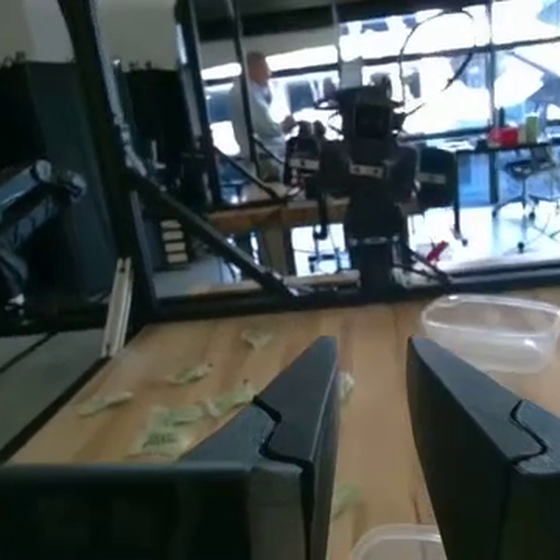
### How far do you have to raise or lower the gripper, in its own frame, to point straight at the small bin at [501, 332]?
down: 17.7 cm

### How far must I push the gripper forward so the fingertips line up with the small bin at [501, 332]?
about 36.6 cm

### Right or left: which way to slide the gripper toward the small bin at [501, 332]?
right

